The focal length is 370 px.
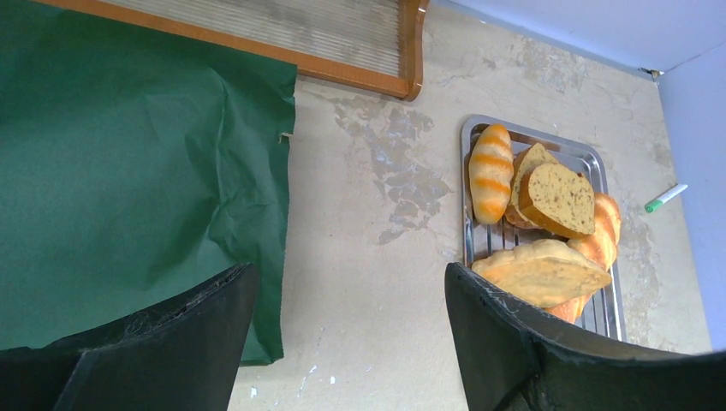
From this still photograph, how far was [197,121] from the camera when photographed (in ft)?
0.816

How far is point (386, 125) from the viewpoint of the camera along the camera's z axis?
0.429m

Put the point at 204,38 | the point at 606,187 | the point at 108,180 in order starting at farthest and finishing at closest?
the point at 606,187 > the point at 204,38 > the point at 108,180

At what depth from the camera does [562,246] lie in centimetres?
40.4

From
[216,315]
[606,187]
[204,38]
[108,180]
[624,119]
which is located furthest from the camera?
[624,119]

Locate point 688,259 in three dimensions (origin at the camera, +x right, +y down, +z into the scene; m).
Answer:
(0.528, 0.082, 0.600)

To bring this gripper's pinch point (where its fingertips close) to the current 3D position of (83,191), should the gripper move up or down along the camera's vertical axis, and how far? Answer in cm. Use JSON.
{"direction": "up", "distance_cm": 3.5}

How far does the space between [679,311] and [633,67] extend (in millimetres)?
445

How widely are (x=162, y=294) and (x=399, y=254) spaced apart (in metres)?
0.232

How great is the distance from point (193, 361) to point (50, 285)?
18.2cm

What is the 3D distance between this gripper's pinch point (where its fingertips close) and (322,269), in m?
0.221

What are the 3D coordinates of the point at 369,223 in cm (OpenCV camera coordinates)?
(0.1, 1.4, 39.3)

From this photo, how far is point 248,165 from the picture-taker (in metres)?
0.254

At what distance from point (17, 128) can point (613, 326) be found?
2.095 ft

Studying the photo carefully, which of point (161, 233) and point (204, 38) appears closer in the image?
point (161, 233)

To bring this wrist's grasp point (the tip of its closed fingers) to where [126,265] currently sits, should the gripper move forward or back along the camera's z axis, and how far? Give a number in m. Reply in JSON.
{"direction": "forward", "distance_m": 0.080}

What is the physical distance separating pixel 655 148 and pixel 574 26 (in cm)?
25.6

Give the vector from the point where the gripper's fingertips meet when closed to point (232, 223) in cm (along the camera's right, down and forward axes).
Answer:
(-8.6, -1.4, 10.4)

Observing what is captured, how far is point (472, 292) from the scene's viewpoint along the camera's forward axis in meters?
0.113

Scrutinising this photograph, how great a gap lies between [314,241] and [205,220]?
0.131 metres

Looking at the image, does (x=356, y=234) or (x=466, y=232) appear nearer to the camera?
(x=356, y=234)

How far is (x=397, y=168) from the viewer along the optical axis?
422mm

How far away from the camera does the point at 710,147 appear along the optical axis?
0.629 metres

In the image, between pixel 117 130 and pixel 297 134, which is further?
pixel 297 134

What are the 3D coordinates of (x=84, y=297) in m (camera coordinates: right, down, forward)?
(-0.170, 0.053, 0.218)

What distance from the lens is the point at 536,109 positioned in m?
0.536

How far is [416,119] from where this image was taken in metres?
0.448
